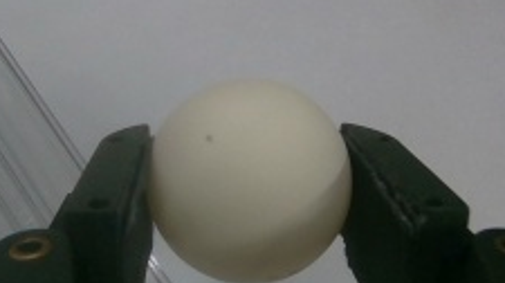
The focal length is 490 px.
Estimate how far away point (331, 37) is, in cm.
30.9
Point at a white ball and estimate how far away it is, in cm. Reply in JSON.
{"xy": [252, 180], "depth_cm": 7.7}
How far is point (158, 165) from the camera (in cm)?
9.1
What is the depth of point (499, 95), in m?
0.316
